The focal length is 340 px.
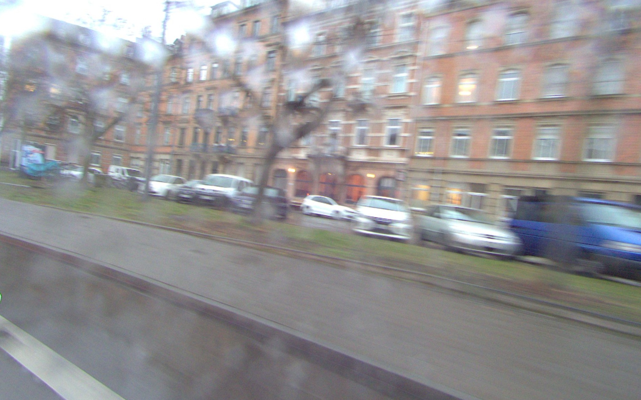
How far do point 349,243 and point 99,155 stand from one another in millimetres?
47495

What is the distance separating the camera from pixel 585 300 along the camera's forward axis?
17.7 ft

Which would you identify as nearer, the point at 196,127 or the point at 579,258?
the point at 579,258

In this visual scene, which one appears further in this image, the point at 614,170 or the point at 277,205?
the point at 614,170

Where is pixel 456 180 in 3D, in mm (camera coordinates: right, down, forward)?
(8807, -1250, 22079)

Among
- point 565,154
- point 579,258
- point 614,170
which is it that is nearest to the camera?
point 579,258

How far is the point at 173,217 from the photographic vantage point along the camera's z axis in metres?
11.3

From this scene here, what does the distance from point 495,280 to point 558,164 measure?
16.5 meters

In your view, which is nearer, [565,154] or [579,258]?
[579,258]

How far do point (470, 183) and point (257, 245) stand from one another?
17903mm

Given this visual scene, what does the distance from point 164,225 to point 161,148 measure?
36.3 metres

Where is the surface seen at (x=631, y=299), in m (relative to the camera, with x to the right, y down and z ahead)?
(5.32, 1.65, 5.79)

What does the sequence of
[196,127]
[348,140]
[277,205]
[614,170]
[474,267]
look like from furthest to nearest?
[196,127] → [348,140] → [614,170] → [277,205] → [474,267]

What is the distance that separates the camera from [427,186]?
23.0 meters

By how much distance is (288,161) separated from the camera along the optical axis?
3022 cm

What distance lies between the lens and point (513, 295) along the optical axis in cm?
536

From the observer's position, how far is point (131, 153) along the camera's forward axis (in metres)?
46.4

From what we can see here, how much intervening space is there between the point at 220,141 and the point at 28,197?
2290 centimetres

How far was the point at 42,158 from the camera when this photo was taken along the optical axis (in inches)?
928

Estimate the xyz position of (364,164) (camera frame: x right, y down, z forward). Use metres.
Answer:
(3.28, -2.60, 25.72)

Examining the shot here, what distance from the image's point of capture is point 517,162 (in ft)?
66.0

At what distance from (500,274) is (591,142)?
2.82 meters

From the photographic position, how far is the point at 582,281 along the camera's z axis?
7.09m
